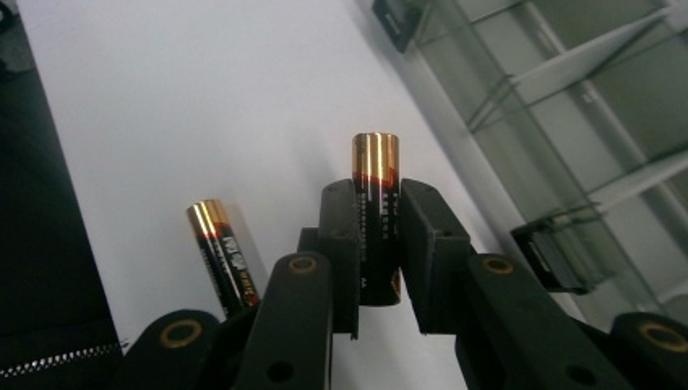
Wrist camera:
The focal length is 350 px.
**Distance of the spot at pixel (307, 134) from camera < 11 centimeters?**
No

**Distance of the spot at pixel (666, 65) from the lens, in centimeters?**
15.6

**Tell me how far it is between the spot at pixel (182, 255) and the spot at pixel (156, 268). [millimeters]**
12

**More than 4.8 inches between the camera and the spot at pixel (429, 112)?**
Yes

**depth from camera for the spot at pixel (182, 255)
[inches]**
5.8

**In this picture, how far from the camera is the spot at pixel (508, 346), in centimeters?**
5.1

